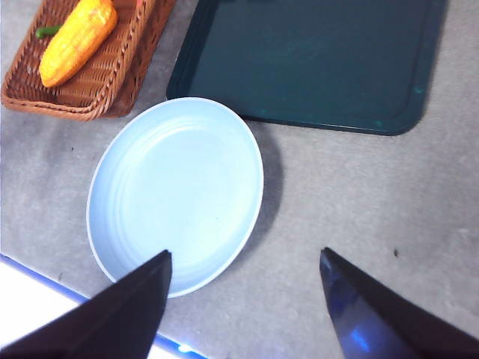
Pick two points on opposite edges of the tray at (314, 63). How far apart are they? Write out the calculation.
Real size ≈ 27.0 cm
Opposite edges: (174, 68), (433, 68)
Size in the image = 433 - 174 = 259 px
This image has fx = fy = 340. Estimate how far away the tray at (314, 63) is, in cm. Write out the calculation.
Depth = focal length · real size / size in the image = 340 · 27.0 / 259 = 35.4 cm
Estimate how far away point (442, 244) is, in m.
0.25
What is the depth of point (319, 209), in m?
0.29
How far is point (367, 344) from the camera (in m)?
0.08
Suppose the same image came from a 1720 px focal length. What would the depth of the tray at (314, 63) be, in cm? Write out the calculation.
Depth = focal length · real size / size in the image = 1720 · 27.0 / 259 = 179.3 cm
